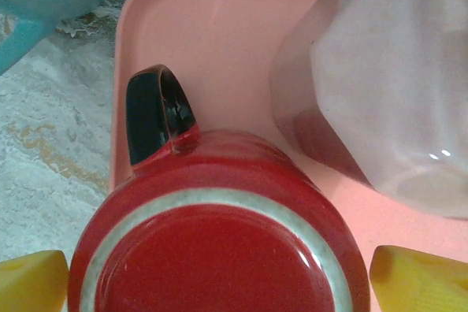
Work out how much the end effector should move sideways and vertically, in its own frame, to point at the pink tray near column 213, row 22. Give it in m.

left: 0.003 m, up: 0.063 m

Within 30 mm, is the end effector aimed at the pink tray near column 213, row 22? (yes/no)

no

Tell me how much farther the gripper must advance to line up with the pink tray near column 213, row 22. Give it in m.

0.094 m

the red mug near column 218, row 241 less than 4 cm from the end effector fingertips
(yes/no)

yes

